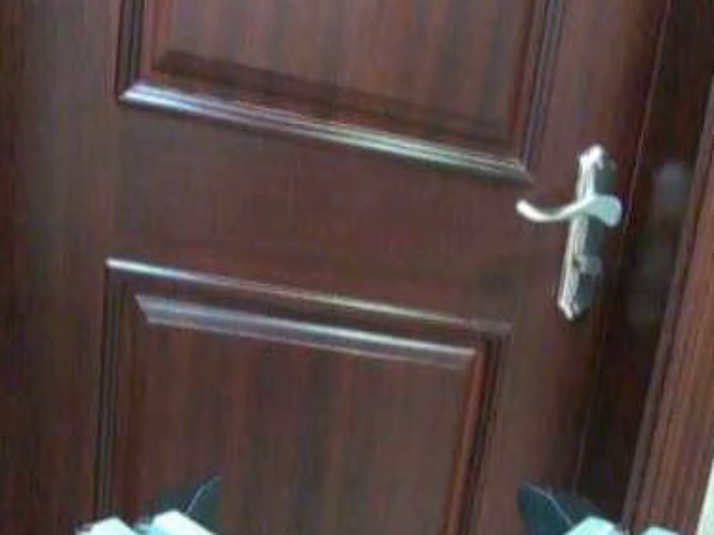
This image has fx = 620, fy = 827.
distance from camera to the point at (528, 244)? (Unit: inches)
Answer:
26.3
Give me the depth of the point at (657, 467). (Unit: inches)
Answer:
23.8
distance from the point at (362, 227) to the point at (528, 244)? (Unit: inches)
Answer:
7.1
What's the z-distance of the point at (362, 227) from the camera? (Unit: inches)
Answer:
25.1
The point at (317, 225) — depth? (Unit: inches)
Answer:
24.9
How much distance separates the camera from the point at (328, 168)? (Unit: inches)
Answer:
24.6
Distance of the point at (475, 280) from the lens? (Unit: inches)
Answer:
26.1
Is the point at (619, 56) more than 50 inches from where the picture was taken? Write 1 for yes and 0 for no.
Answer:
0
